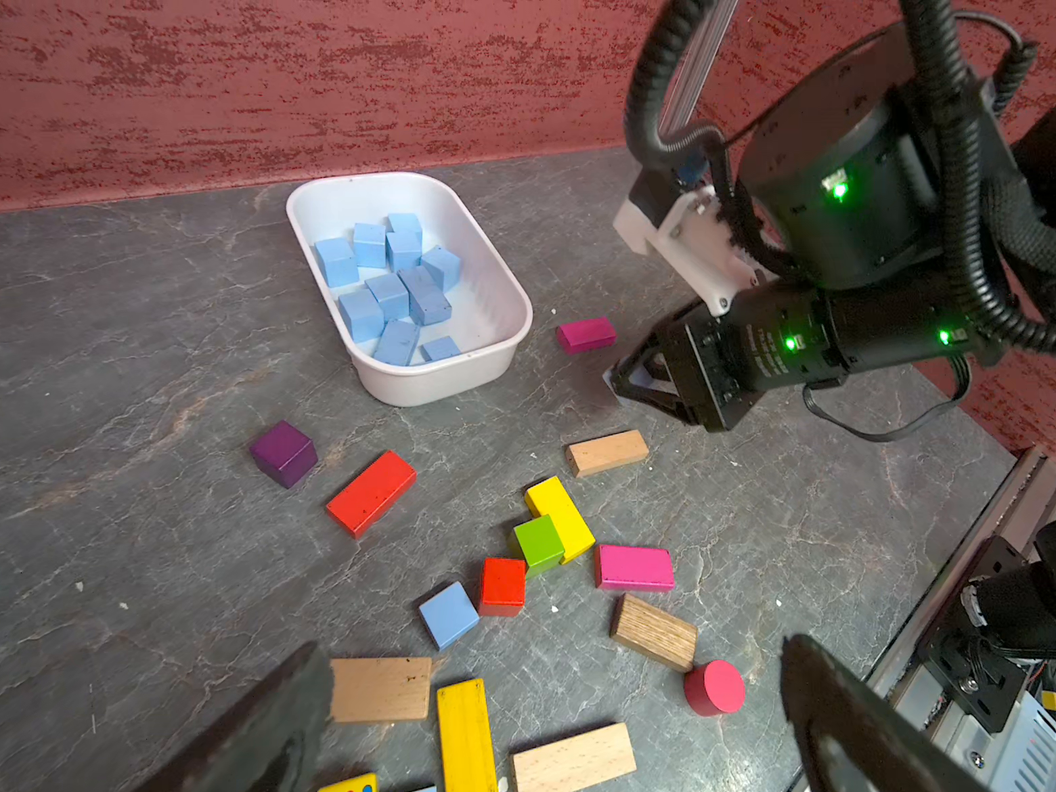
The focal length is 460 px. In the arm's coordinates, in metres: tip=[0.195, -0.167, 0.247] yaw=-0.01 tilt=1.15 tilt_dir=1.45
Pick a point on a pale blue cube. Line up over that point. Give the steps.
Pale blue cube: at (360, 311)
Going straight down, the gripper lands at: (463, 740)
Error right in the image ≈ -0.130 m
Error up in the image ≈ 0.295 m
Image right, in the arm's axes = (cos(yaw), sin(yaw)) = (cos(-0.01), sin(-0.01)) = (1.000, -0.010)
Image up, in the arm's axes = (-sin(yaw), cos(yaw)) = (0.010, 1.000)
Move = error right × image right + error up × image up = -0.130 × (1.000, -0.010) + 0.295 × (0.010, 1.000) = (-0.127, 0.296) m
Target = tip + move = (0.195, -0.167) + (-0.127, 0.296) = (0.068, 0.129) m
Distance to move = √((-0.127)² + 0.296²) = 0.322 m
Lined up already (within 0.02 m)? 0.322 ≥ 0.02, so no
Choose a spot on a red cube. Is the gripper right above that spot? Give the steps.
Red cube: at (504, 573)
Going straight down, the gripper lands at: (463, 740)
Error right in the image ≈ 0.015 m
Error up in the image ≈ 0.089 m
Image right, in the arm's axes = (cos(yaw), sin(yaw)) = (cos(-0.01), sin(-0.01)) = (1.000, -0.010)
Image up, in the arm's axes = (-sin(yaw), cos(yaw)) = (0.010, 1.000)
Move = error right × image right + error up × image up = 0.015 × (1.000, -0.010) + 0.089 × (0.010, 1.000) = (0.016, 0.089) m
Target = tip + move = (0.195, -0.167) + (0.016, 0.089) = (0.211, -0.078) m
Distance to move = √(0.016² + 0.089²) = 0.090 m
Lined up (within 0.02 m)? 0.090 ≥ 0.02, so no
